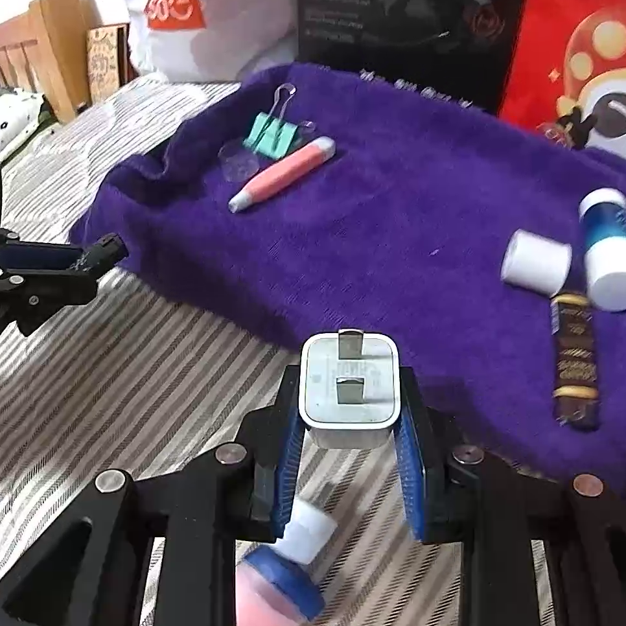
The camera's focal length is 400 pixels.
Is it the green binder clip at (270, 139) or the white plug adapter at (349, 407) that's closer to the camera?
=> The white plug adapter
